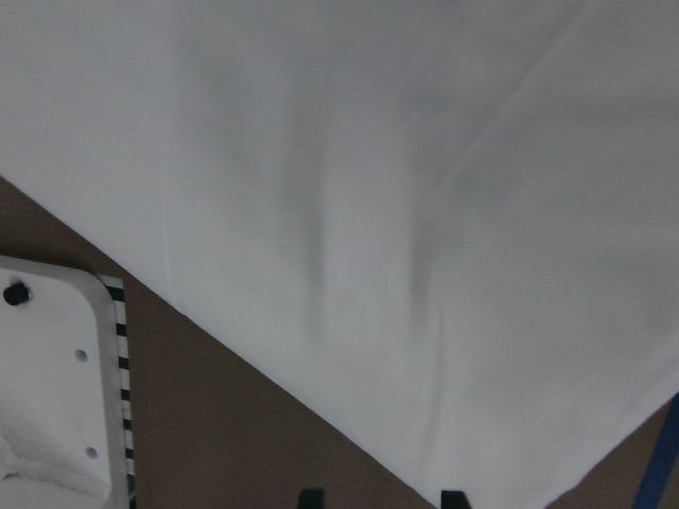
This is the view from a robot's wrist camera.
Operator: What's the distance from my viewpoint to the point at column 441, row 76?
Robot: Approx. 7.3 in
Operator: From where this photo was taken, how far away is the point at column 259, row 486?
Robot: Approx. 10.4 in
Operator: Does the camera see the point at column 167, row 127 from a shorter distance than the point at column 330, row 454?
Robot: Yes
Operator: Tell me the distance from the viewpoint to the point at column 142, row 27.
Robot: Approx. 7.9 in
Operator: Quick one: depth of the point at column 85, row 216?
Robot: Approx. 9.0 in
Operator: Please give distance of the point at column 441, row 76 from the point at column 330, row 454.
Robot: Approx. 7.3 in
